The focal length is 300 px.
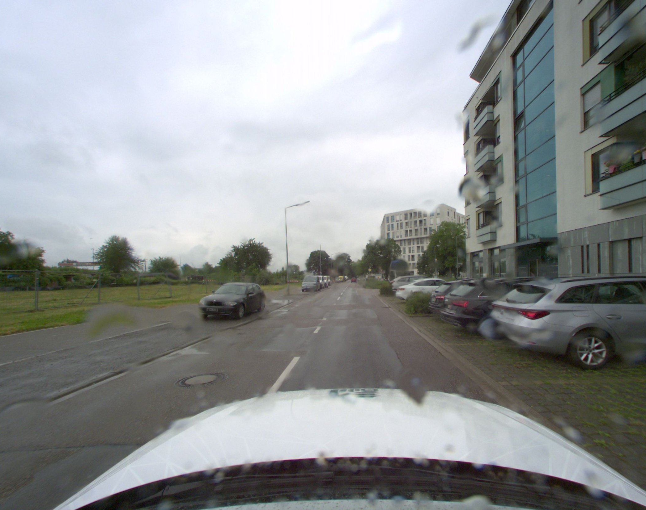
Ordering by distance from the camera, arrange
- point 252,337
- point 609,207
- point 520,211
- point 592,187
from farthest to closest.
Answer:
1. point 520,211
2. point 592,187
3. point 609,207
4. point 252,337

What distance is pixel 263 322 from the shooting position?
10901 millimetres

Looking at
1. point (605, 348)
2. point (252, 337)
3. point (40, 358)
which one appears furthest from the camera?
point (252, 337)

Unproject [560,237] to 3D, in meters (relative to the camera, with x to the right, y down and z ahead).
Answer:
(11.55, -0.85, 13.62)

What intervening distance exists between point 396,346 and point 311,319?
534 centimetres

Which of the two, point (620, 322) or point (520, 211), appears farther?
point (520, 211)

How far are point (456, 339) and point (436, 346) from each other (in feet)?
2.43

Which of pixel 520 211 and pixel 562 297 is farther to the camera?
pixel 520 211

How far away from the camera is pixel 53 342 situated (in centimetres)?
762

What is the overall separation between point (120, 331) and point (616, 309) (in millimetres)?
11534

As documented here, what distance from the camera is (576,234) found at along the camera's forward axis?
41.3 ft

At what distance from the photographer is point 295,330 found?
8.84 meters

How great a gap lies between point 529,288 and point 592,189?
1066 cm

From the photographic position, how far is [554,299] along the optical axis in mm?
4667

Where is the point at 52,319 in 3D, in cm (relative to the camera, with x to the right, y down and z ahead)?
(-957, 233, 1152)

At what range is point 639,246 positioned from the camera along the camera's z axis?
973 centimetres

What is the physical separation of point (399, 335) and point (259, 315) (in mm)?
7388

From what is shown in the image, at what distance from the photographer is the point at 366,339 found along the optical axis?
713 centimetres

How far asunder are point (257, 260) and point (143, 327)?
72824 mm

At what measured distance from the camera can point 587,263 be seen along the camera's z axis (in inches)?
467

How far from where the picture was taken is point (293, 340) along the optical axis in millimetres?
7407

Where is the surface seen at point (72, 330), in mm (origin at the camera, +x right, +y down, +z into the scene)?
(-7166, 2185, 9259)

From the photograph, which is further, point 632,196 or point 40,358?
point 632,196
